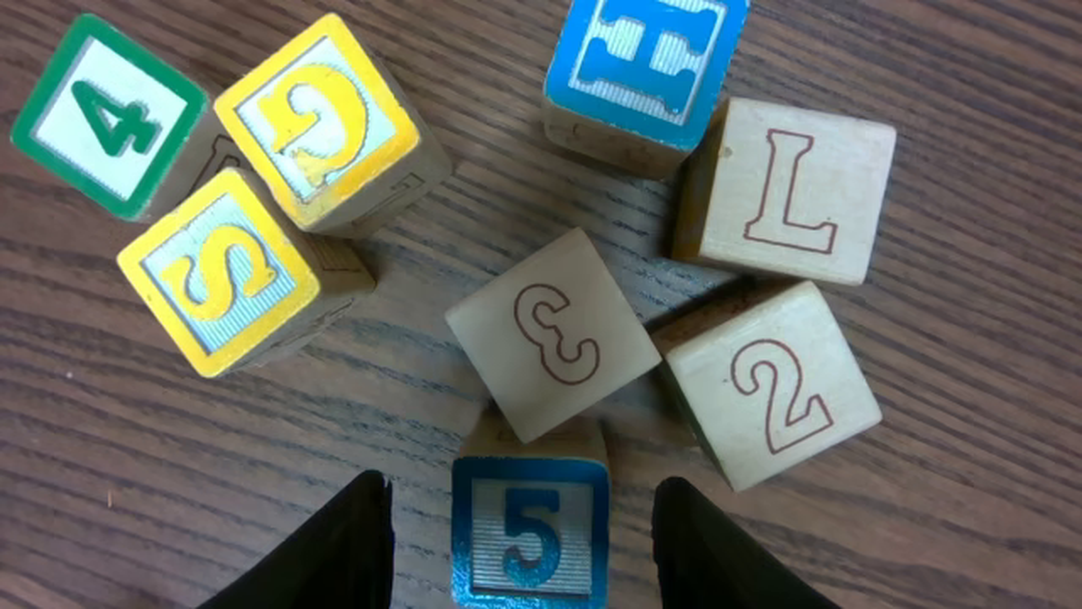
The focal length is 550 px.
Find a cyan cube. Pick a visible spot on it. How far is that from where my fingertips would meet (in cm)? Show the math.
Where the fingertips would meet: at (535, 503), depth ≈ 9.5 cm
Cyan cube: at (644, 49), depth ≈ 9.7 cm
Ahead = object depth - fingertip depth = 9.7 - 9.5 = 0.2 cm
Right of the fingertips ≈ 2.0 cm
Down from the fingertips ≈ -8.0 cm
Straight-line distance = √(ahead² + right² + down²) = √(0.2² + 2.0² + (-8.0)²) = 8.2 cm
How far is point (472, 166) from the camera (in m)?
0.130
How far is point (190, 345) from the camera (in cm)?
10.3
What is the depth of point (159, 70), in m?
0.101
